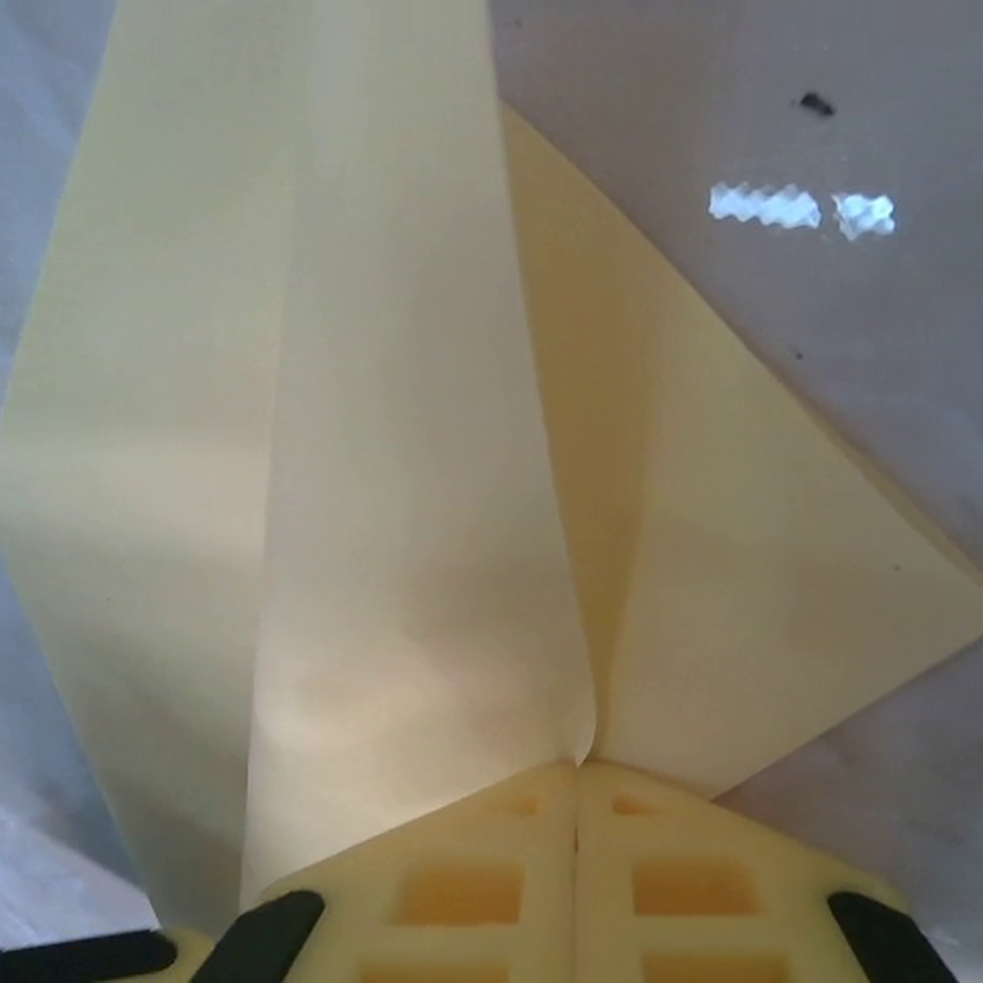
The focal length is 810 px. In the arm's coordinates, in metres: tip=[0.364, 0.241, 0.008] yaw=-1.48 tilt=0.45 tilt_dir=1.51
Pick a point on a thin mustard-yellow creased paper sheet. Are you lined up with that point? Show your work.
Thin mustard-yellow creased paper sheet: pixel (414, 472)
Going straight down, the gripper lands at: (581, 804)
Offset right in the image ≈ -0.017 m
Offset up in the image ≈ 0.040 m
Image right, in the arm's axes = (cos(yaw), sin(yaw)) = (cos(-1.48), sin(-1.48)) = (0.091, -0.996)
Image up, in the arm's axes = (-sin(yaw), cos(yaw)) = (0.996, 0.091)
Move = offset right × image right + offset up × image up = -0.017 × (0.091, -0.996) + 0.040 × (0.996, 0.091) = (0.038, 0.021) m
Target = tip + move = (0.364, 0.241) + (0.038, 0.021) = (0.402, 0.262) m
Length of the move = √(0.038² + 0.021²) = 0.043 m
Lined up (within 0.02 m)? 0.043 ≥ 0.02, so no
